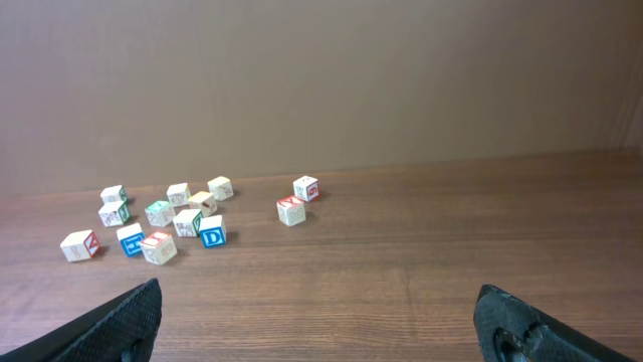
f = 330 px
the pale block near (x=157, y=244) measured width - 0.039 m
